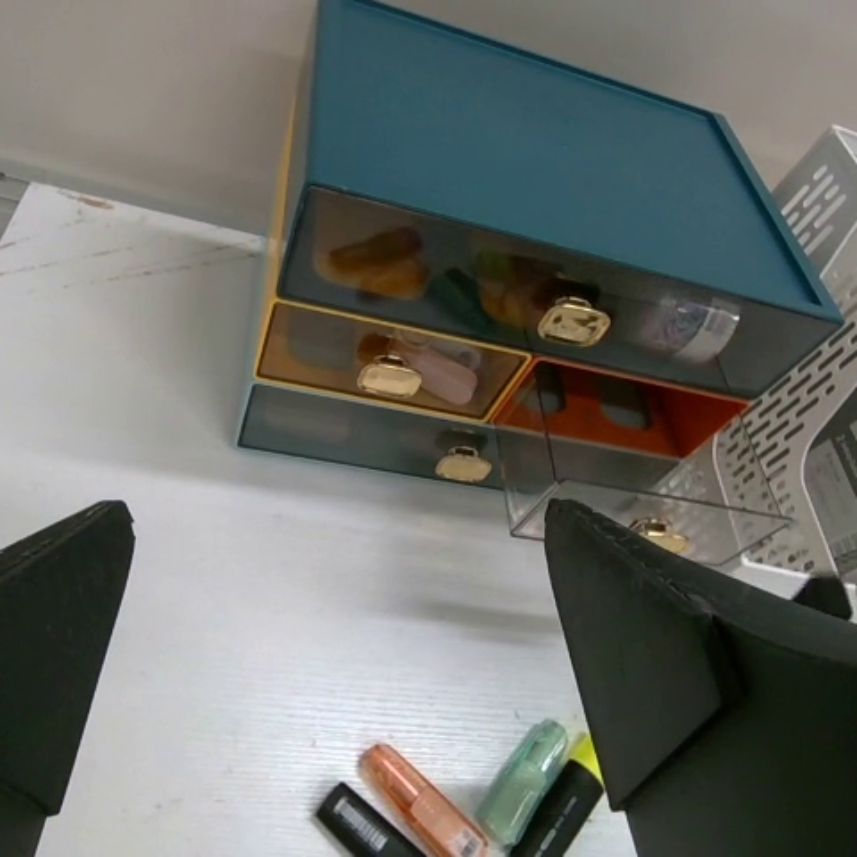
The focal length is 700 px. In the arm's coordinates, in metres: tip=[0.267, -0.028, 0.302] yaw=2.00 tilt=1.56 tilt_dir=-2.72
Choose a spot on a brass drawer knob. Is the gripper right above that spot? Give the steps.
Brass drawer knob: pixel (465, 465)
Going straight down, the gripper lands at: (196, 797)
Offset right in the image ≈ 0.157 m
Offset up in the image ≈ 0.216 m
Image right, in the arm's axes = (cos(yaw), sin(yaw)) = (cos(2.00), sin(2.00)) = (-0.416, 0.909)
Image up, in the arm's axes = (-sin(yaw), cos(yaw)) = (-0.909, -0.416)
Move = offset right × image right + offset up × image up = 0.157 × (-0.416, 0.909) + 0.216 × (-0.909, -0.416) = (-0.262, 0.053) m
Target = tip + move = (0.267, -0.028) + (-0.262, 0.053) = (0.005, 0.025) m
Distance to move = √((-0.262)² + 0.053²) = 0.267 m
Lined up (within 0.02 m)? 0.267 ≥ 0.02, so no
